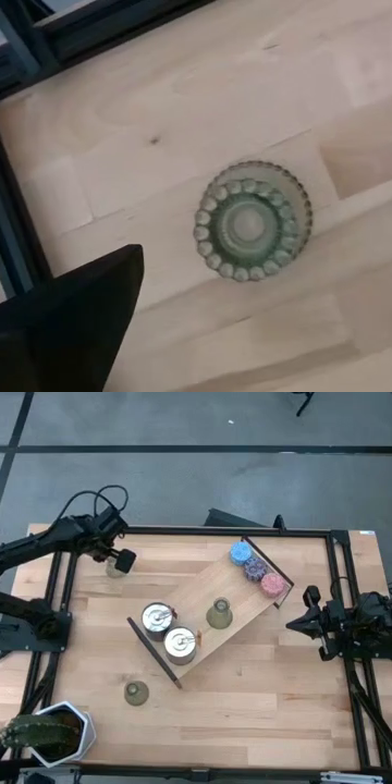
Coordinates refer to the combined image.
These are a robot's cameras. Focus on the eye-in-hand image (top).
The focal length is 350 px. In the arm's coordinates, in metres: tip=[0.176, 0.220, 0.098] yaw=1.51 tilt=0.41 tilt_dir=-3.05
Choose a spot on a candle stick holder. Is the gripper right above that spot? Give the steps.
Candle stick holder: at (251, 221)
Spot straight below the gripper: (267, 253)
Offset right in the image ≈ -0.006 m
Offset up in the image ≈ 0.012 m
Image right, in the arm's axes = (cos(yaw), sin(yaw)) = (cos(1.51), sin(1.51)) = (0.061, 0.998)
Image up, in the arm's axes = (-sin(yaw), cos(yaw)) = (-0.998, 0.061)
Move = offset right × image right + offset up × image up = -0.006 × (0.061, 0.998) + 0.012 × (-0.998, 0.061) = (-0.012, -0.005) m
New position = tip + move = (0.176, 0.220) + (-0.012, -0.005) = (0.164, 0.215) m
Length of the move = √((-0.012)² + (-0.005)²) = 0.013 m
Lined up (within 0.02 m)? 0.013 < 0.02, so yes
